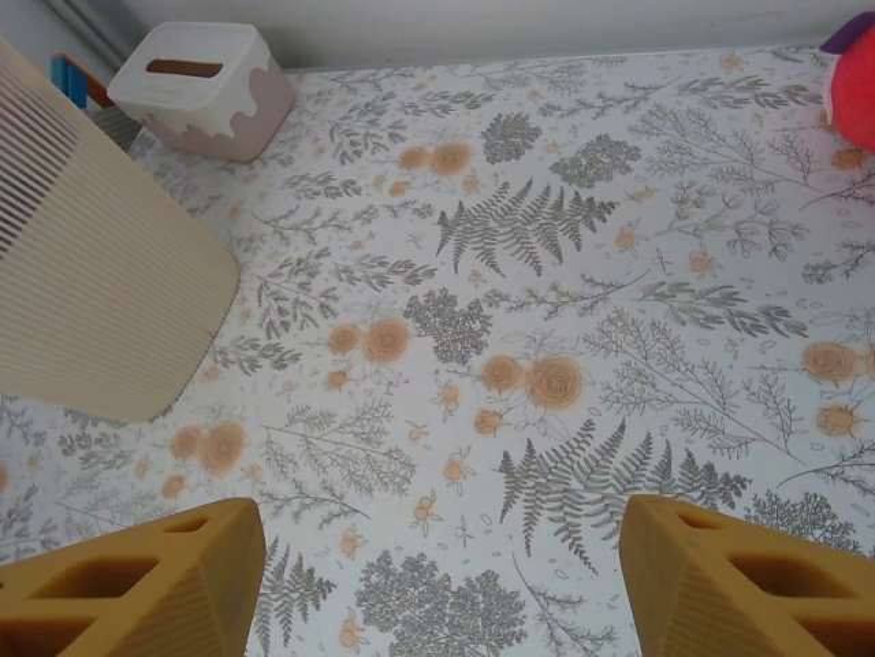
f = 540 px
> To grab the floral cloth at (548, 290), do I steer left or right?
right
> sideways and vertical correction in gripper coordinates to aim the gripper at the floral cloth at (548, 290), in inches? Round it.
right: 3 in, down: 4 in
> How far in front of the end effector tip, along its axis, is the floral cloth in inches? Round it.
roughly 13 in
